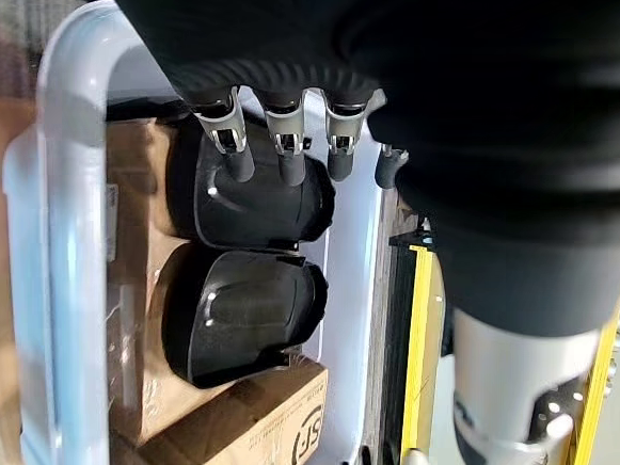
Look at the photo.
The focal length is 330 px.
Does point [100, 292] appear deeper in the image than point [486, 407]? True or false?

true

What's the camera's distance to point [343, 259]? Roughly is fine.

About 49 cm from the camera.

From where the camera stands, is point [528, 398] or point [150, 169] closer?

Pretty sure it's point [528, 398].

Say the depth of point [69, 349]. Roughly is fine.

16 cm.

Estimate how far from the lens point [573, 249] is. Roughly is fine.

It's about 5 cm away.

